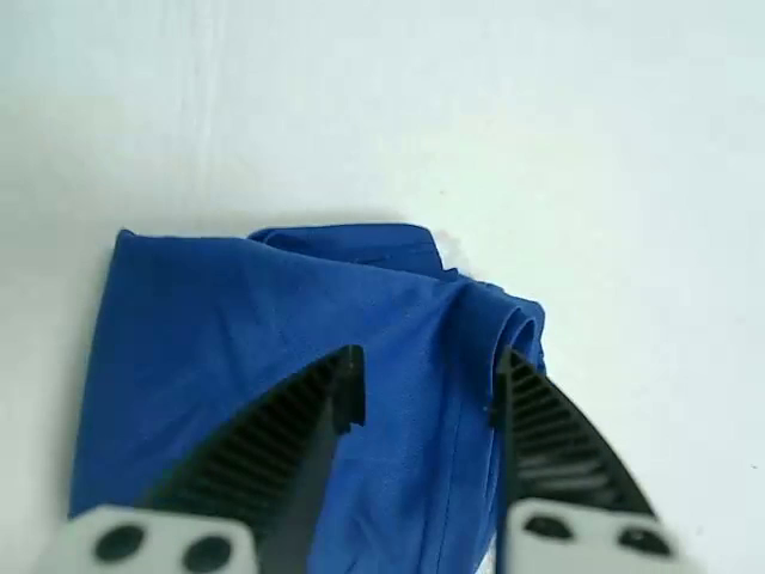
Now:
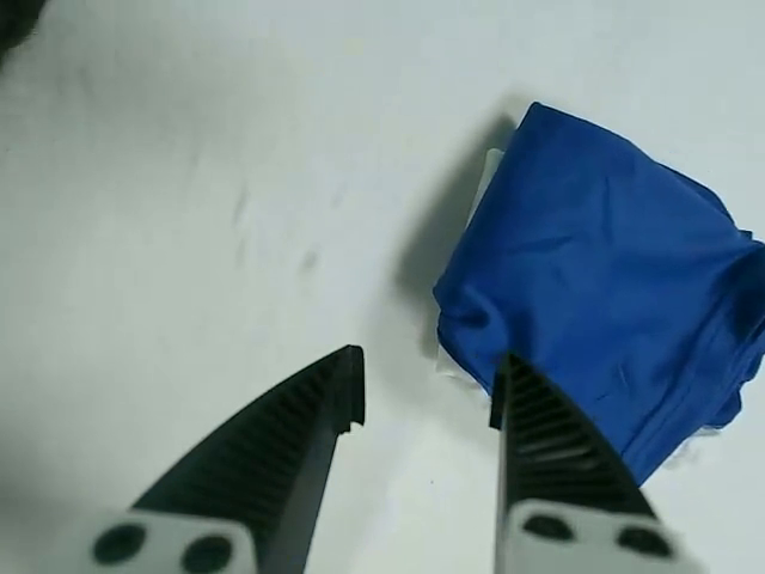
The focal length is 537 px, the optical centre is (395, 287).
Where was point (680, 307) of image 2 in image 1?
[399, 407]
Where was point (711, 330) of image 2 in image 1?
[453, 415]
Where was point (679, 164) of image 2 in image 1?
[370, 200]
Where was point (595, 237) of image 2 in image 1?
[225, 387]
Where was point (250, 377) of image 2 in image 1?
out of view
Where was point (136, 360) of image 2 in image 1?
out of view
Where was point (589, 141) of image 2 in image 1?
[180, 260]
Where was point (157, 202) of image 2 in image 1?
out of view
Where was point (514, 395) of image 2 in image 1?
on the gripper
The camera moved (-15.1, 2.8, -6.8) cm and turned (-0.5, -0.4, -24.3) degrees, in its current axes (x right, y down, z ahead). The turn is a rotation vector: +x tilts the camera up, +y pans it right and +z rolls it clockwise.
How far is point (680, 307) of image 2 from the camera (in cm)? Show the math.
Same point in image 1: (399, 407)
Lens distortion: small
Corrected for the turn = (399, 407) rotated by (0.5, 0.4, 24.3) degrees = (354, 394)
Disparity in x = 354 - 680 = -326 px
Pixels from centre = 354 - 395 = -41 px
Depth = (focal length * move right - pixels from centre * move ahead) / disparity = (537 * (-15.1) - (-41) * (-6.8)) / (-326) = (-8108.7 - 278.8) / (-326) = -8387.5 / (-326) = 25.7 cm
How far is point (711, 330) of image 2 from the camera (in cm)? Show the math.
Same point in image 1: (453, 415)
Lens distortion: small
Corrected for the turn = (453, 415) rotated by (0.5, 0.4, 24.3) degrees = (400, 424)
Disparity in x = 400 - 711 = -311 px
Pixels from centre = 400 - 395 = 5 px
Depth = (focal length * move right - pixels from centre * move ahead) / disparity = (537 * (-15.1) - 5 * (-6.8)) / (-311) = (-8108.7 - (-34)) / (-311) = -8074.7 / (-311) = 26.0 cm
